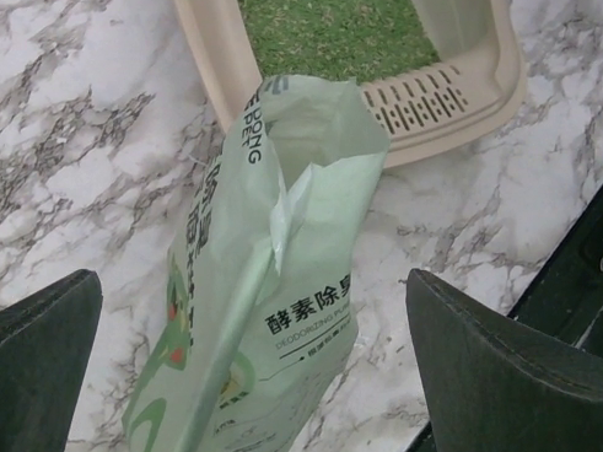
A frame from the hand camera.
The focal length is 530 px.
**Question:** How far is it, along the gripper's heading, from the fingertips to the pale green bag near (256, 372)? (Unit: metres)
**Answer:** 0.027 m

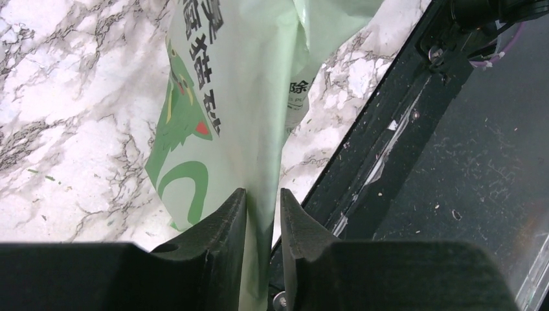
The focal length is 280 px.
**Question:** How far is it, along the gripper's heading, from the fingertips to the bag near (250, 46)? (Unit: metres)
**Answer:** 0.036 m

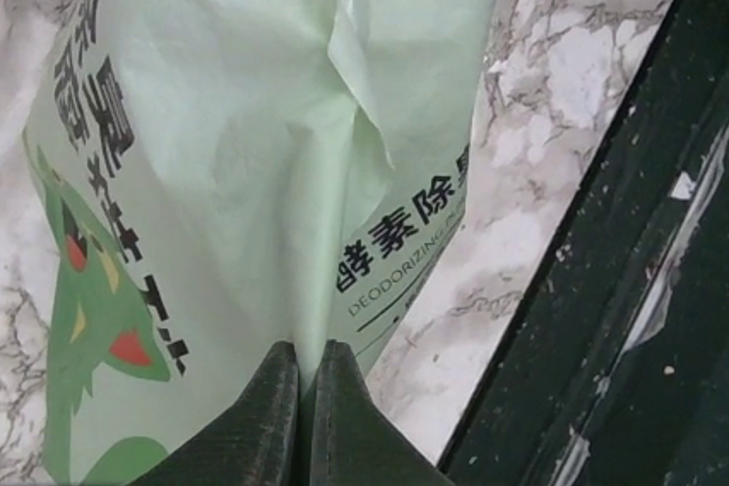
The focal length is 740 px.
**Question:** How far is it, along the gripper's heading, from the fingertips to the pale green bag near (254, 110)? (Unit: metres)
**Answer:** 0.038 m

